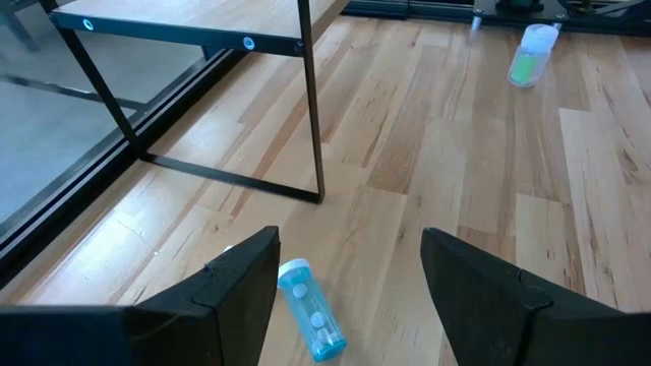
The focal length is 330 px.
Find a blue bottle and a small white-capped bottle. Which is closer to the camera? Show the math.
Blue bottle: at (327, 342), depth ≈ 19.7 cm
Small white-capped bottle: at (541, 34), depth ≈ 34.7 cm
Depths: 19.7 < 34.7
Answer: blue bottle
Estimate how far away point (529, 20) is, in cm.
46.2
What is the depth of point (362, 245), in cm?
25.4
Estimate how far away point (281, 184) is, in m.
0.300
